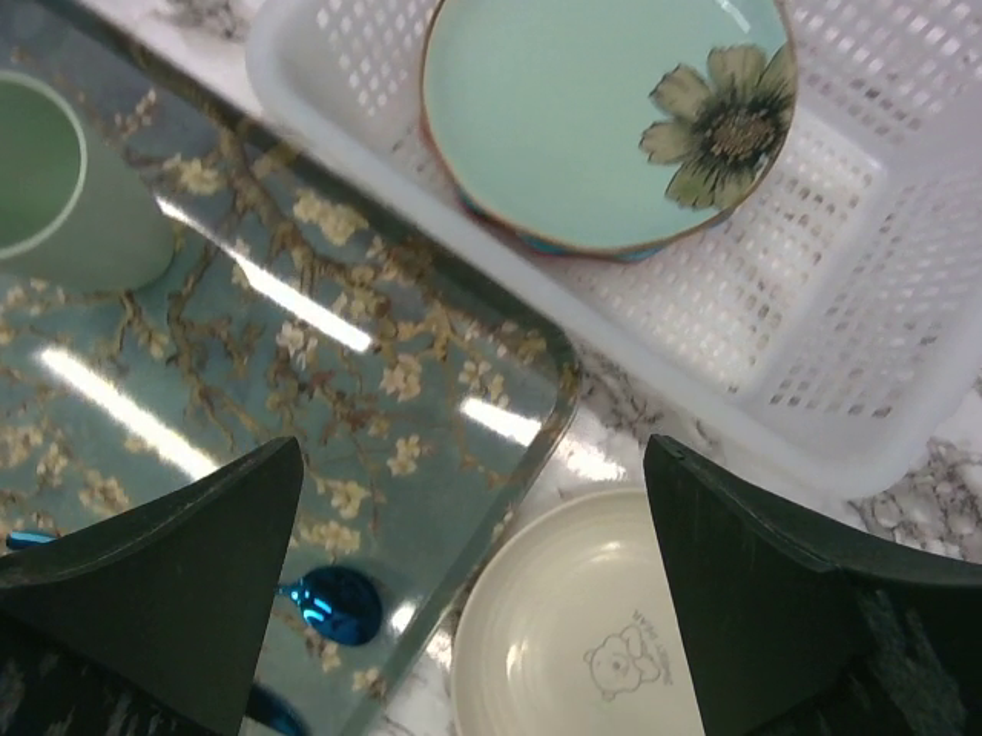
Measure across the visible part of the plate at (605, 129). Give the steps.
Physical size ~ 18.7 cm
Opposite edges: (425, 128), (787, 128)
Size in pixels = 787 - 425 = 362 px
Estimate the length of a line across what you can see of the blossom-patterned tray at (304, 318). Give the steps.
Physical size ~ 24.1 cm
Opposite edges: (78, 527), (317, 169)
Size in pixels = sqrt((317 - 78)**2 + (527 - 169)**2) = 430 px
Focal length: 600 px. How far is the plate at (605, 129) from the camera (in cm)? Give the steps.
Depth = focal length * physical size / size in pixels = 600 * 18.7 / 362 = 31.0 cm
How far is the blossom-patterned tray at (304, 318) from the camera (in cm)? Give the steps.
Depth = focal length * physical size / size in pixels = 600 * 24.1 / 430 = 33.6 cm
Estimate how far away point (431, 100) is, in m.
0.313
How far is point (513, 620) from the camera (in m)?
0.339
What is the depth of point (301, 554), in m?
0.333
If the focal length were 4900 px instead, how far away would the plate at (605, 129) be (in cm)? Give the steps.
Depth = focal length * physical size / size in pixels = 4900 * 18.7 / 362 = 253.1 cm
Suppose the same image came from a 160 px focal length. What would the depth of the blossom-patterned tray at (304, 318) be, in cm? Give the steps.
Depth = focal length * physical size / size in pixels = 160 * 24.1 / 430 = 9.0 cm
